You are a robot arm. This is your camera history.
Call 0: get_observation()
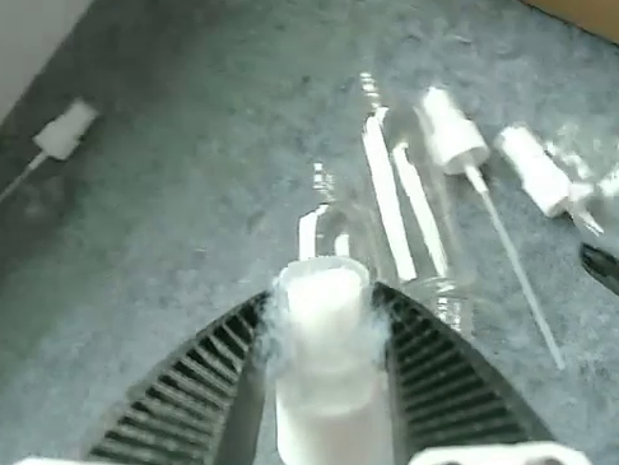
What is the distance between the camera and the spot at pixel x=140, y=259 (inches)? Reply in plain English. The depth is 13.6 in.
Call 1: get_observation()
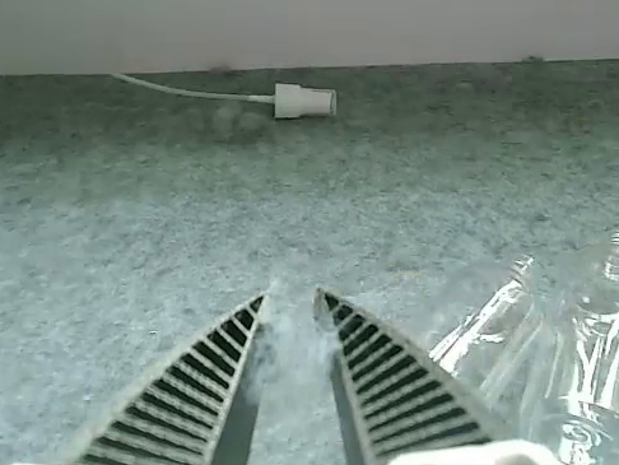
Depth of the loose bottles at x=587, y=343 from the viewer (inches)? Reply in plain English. Estimated at 9.7 in.
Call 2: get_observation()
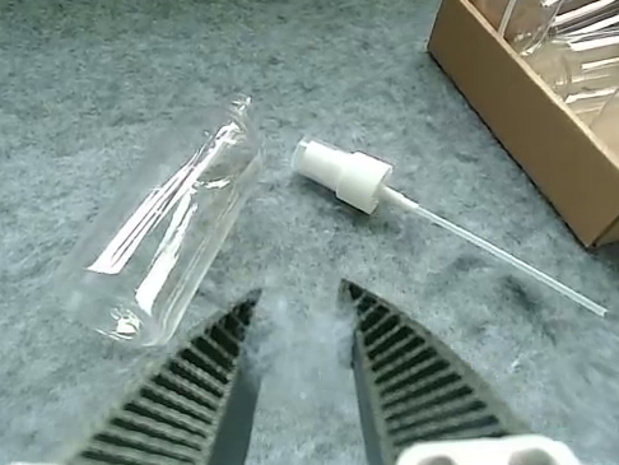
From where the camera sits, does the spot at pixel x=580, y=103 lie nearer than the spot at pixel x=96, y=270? No.
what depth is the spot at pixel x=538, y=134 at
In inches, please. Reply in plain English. 10.6 in or so.
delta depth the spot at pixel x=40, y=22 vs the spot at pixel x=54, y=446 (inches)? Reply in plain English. By about 4.6 in.
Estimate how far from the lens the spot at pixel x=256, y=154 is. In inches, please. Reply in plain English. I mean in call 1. I'd say 14.1 in.
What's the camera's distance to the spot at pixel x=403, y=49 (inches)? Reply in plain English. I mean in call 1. It's 17.3 in away.
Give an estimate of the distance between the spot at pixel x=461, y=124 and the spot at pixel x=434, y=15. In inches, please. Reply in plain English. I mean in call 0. Best guess: 2.9 in.
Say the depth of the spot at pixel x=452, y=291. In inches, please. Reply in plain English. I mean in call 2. Close to 9.3 in.
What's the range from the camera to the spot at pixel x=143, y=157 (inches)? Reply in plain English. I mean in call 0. Estimated at 14.3 in.
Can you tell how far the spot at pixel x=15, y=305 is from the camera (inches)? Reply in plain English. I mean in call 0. About 14.7 in from the camera.
